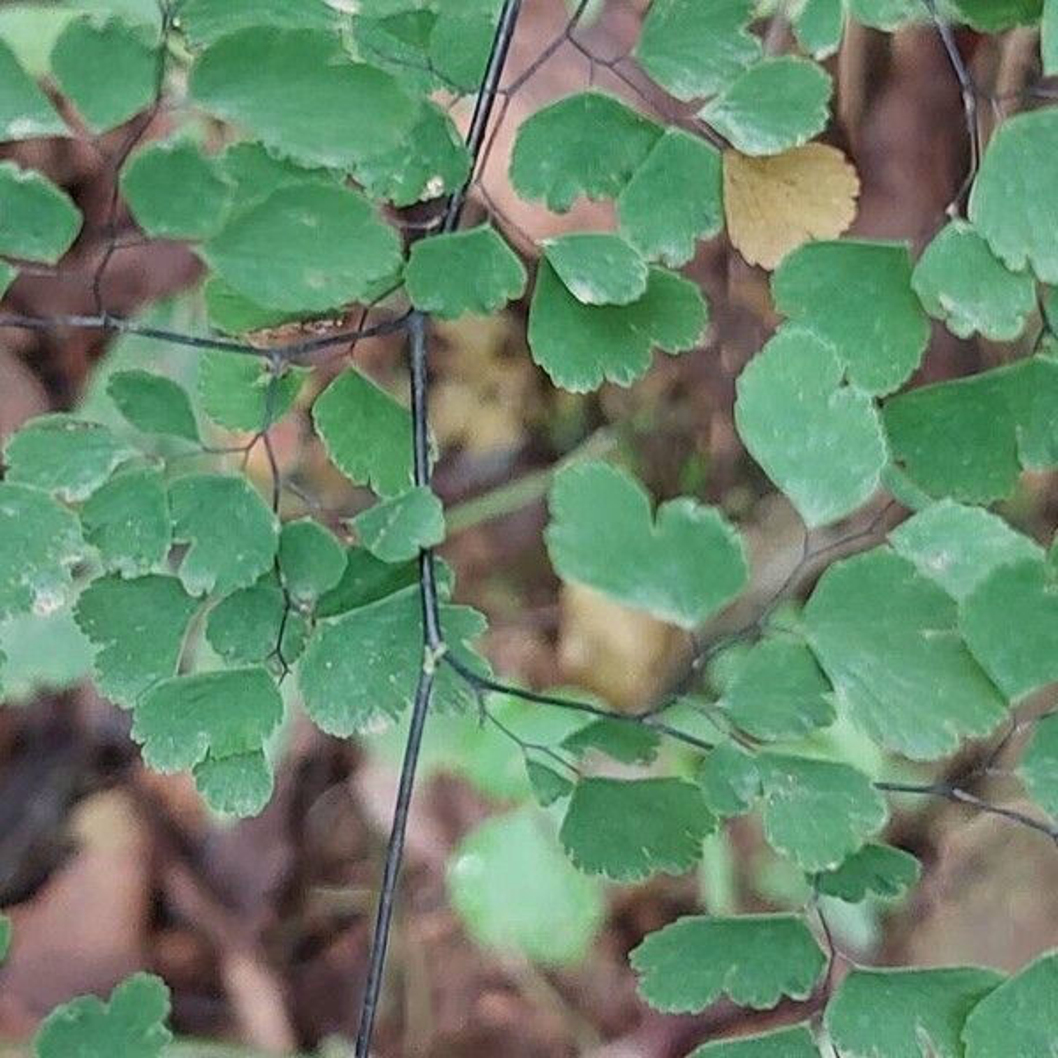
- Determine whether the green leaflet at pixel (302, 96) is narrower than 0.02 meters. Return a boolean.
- true
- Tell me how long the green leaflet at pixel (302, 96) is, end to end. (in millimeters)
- 15 millimeters
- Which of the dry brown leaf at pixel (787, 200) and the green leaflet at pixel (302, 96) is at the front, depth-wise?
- the green leaflet
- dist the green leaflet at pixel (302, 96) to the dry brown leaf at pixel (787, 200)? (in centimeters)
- 4.4 centimeters
